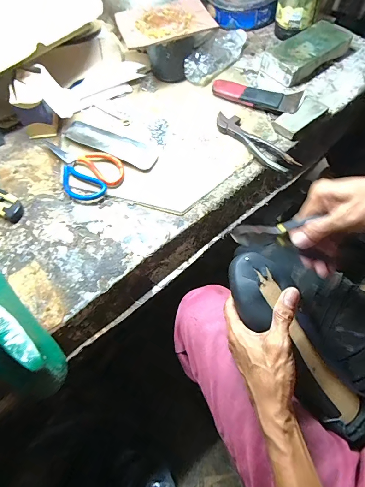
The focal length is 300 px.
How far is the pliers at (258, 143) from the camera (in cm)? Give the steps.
Edge pixels: (217, 116), (289, 170)
Real span parallel to the image plane ≈ 16.4 cm
Apparent span = sqrt((289 - 217)^2 + (170 - 116)^2) = 90 px
Distance = focal length * real span / apparent span = 300 * 16.4 / 90 = 54.7 cm
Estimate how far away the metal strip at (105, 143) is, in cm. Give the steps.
Edge pixels: (68, 127), (156, 162)
Real span parallel to the image plane ≈ 18.0 cm
Apparent span = sqrt((156 - 68)^2 + (162 - 127)^2) = 95 px
Distance = focal length * real span / apparent span = 300 * 18.0 / 95 = 56.8 cm
